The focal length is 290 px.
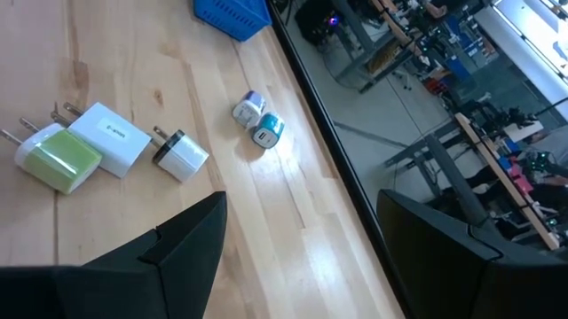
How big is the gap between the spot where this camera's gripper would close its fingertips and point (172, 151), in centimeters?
16.1

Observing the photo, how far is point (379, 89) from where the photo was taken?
4381mm

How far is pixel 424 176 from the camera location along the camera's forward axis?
311.7cm

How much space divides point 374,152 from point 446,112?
2.55m

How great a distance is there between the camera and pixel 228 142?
0.32 meters

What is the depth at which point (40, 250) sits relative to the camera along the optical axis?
0.17 meters

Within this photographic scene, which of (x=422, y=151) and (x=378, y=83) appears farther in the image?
(x=378, y=83)

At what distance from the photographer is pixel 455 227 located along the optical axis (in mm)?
73

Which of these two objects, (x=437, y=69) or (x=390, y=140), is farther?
(x=437, y=69)

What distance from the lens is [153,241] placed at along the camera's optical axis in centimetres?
6.8

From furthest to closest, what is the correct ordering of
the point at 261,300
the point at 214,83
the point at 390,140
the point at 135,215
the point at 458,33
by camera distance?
the point at 458,33 → the point at 390,140 → the point at 214,83 → the point at 261,300 → the point at 135,215

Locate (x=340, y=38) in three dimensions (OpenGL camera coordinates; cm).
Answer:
(72.9, 149.8, -362.3)

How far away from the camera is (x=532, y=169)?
2.48 metres

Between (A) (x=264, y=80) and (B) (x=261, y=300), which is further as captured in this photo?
(A) (x=264, y=80)

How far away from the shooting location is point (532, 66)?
406.1 cm

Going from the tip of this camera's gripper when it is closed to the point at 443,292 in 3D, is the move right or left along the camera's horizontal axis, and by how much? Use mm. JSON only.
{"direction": "right", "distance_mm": 30}

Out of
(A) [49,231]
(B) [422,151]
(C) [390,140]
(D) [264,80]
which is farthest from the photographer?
(C) [390,140]

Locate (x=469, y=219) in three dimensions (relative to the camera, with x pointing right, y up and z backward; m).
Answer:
(1.463, -0.486, -2.231)

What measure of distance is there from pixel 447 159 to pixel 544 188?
79.8 centimetres

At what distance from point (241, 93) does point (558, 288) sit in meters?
0.38

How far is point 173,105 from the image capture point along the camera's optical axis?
298 millimetres

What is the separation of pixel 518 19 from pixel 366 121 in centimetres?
316.4

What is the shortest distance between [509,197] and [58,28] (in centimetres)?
298.2

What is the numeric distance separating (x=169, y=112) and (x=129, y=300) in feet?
0.88

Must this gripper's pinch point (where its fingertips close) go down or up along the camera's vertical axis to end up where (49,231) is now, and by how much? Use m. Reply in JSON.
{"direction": "down", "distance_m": 0.027}

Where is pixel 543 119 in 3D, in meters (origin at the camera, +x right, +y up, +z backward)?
(2.682, 0.390, -2.927)

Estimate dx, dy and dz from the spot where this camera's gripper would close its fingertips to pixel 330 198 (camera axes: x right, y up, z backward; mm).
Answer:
(56, -40, -293)
